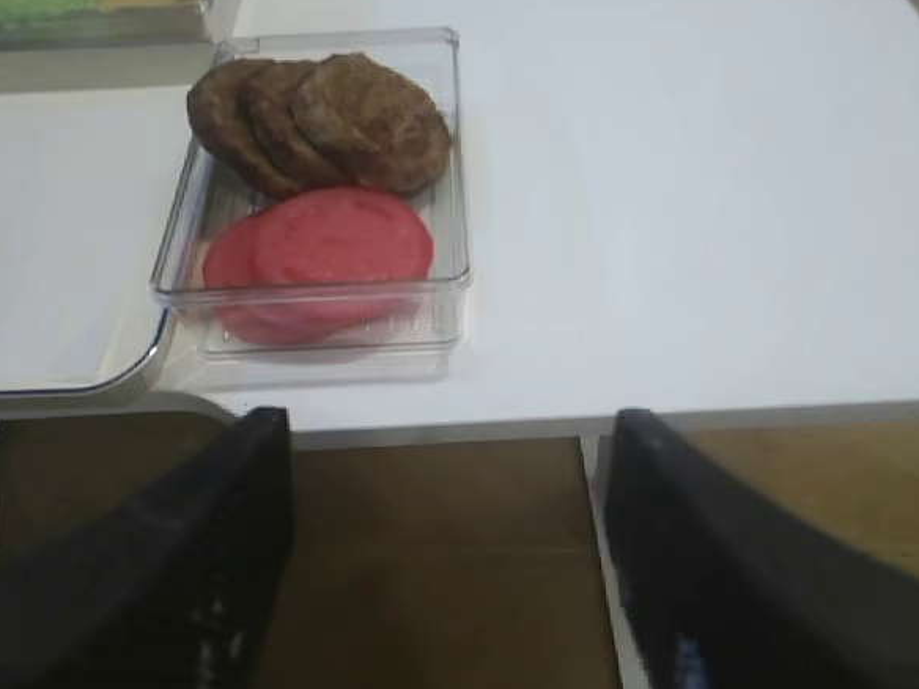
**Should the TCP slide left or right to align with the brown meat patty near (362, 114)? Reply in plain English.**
Confirmed: left.

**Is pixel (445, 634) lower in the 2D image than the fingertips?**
Yes.

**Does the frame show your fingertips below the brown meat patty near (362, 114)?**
Yes.

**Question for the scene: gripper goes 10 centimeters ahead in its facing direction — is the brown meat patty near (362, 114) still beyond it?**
yes

